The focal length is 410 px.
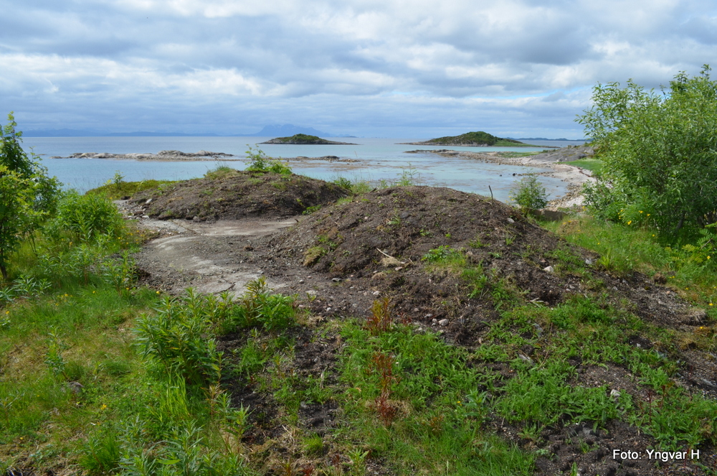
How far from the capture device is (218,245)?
8164 millimetres

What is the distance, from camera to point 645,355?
394 cm

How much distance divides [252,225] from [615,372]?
27.8 ft

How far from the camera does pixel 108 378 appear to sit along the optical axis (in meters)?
3.92

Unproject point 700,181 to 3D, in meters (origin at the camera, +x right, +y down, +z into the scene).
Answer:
(5.69, -0.94, 6.91)

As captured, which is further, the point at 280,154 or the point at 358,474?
the point at 280,154

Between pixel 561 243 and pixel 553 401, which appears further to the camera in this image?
pixel 561 243

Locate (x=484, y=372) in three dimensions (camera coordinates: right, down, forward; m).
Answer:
(1.15, 1.23, 3.78)

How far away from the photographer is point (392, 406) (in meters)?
3.31

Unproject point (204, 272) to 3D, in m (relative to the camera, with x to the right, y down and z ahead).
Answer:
(-2.43, 0.54, 6.56)

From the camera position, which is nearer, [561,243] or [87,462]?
[87,462]

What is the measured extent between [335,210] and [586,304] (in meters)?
5.07

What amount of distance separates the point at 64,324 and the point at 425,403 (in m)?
4.32

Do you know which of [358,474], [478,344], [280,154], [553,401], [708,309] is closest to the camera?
[358,474]

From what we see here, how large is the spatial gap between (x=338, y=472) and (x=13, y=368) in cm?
358

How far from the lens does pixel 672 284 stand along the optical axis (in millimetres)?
5973

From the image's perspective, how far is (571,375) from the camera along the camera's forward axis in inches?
146

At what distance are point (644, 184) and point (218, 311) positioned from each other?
7855 millimetres

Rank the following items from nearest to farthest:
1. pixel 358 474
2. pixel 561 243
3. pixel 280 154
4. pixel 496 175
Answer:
pixel 358 474
pixel 561 243
pixel 496 175
pixel 280 154

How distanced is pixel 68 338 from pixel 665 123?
9.51 meters

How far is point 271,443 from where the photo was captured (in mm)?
3090

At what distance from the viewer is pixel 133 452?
2807 mm

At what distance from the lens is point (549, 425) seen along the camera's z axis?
3.19 meters
